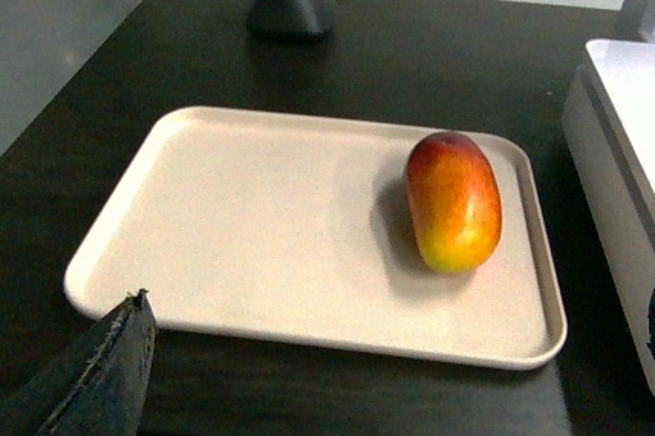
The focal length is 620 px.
The lateral offset of the mango from the gripper fingertips is 60 millimeters right.
For the fingertips to be even with the mango, the arm must advance 241 millimeters.
